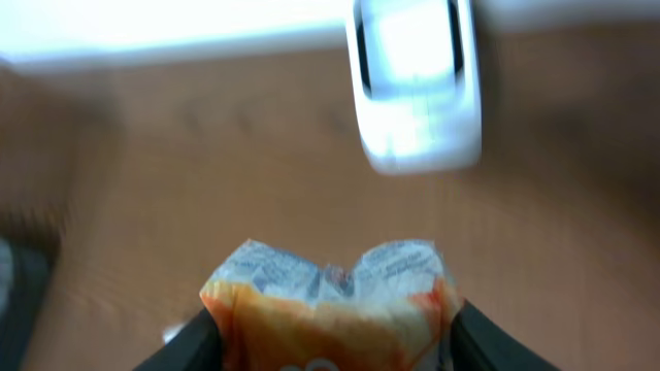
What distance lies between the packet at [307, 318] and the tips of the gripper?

3.0 centimeters

